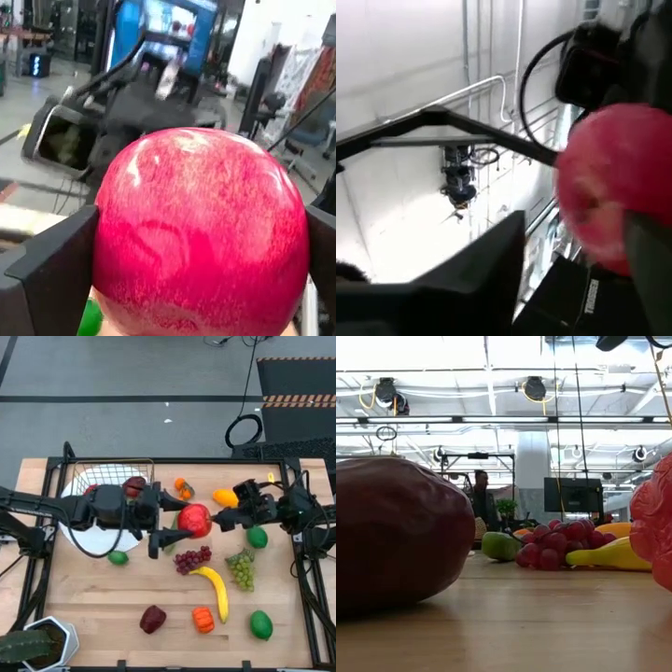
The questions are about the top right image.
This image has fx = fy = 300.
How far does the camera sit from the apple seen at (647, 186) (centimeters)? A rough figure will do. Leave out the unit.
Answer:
10
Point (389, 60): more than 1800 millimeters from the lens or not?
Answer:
Yes.
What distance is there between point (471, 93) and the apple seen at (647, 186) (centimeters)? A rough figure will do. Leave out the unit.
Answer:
295
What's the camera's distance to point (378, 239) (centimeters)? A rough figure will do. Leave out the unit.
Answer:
285
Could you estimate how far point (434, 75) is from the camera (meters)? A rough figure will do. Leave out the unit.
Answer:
2.60
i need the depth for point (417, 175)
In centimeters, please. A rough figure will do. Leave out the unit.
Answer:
292
